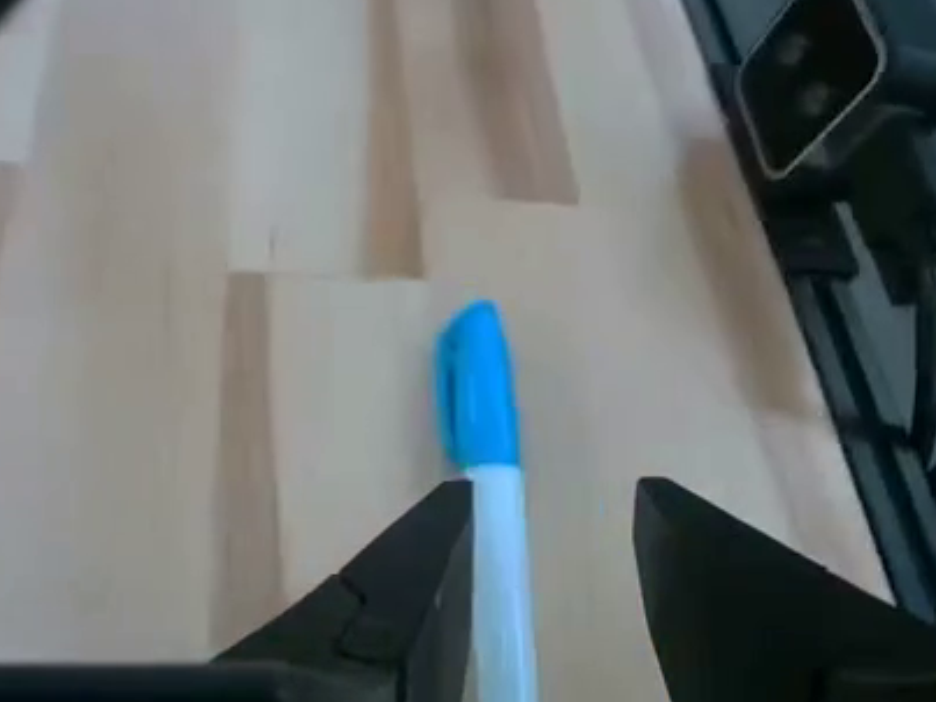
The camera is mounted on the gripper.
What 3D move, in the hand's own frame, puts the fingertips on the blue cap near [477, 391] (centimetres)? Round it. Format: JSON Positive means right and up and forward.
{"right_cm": -1, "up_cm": 0, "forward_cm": 5}
